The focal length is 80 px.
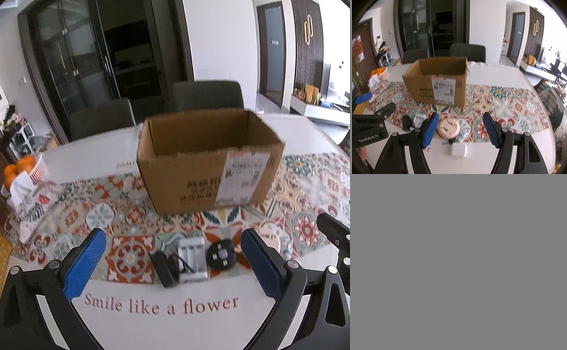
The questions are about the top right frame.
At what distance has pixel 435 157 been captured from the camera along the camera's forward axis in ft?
0.626

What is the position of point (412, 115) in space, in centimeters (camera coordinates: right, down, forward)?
(-20.4, 9.9, 30.0)

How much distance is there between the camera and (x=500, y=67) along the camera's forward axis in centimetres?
60.3

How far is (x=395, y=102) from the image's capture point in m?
0.344

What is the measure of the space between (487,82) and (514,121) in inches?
10.53

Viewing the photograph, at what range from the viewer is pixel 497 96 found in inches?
14.86

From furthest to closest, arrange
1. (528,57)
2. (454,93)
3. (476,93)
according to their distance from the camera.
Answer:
(528,57) > (476,93) > (454,93)

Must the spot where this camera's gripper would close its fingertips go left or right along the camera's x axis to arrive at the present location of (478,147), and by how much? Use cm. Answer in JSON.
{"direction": "right", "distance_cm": 5.7}

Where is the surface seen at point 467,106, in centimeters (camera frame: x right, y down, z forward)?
(2.9, 5.9, 34.0)

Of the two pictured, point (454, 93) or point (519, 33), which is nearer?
point (454, 93)

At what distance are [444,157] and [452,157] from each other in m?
0.028

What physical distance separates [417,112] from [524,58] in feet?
9.170

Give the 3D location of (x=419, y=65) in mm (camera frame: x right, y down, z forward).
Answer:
(-203, -135, 358)

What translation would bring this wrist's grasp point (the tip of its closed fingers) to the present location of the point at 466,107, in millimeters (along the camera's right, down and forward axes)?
(21, 27, 206)

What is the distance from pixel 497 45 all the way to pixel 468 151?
5.098 feet

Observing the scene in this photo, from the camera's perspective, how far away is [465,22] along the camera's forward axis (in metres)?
1.060

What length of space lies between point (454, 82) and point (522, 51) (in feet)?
9.213

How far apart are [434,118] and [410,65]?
2.551ft

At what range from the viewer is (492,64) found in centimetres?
63.5

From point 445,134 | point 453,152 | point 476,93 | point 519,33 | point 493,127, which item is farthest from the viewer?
point 519,33

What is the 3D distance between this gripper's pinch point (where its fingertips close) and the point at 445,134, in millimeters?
141

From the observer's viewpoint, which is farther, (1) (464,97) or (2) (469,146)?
(1) (464,97)

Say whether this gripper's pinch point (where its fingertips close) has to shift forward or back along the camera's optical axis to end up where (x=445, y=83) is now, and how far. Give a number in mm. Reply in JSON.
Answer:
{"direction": "forward", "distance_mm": 115}

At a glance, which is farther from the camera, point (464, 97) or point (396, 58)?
point (396, 58)

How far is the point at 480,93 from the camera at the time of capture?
1.292 ft

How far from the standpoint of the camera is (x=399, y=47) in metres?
1.267

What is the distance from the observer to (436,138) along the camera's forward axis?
0.242 meters
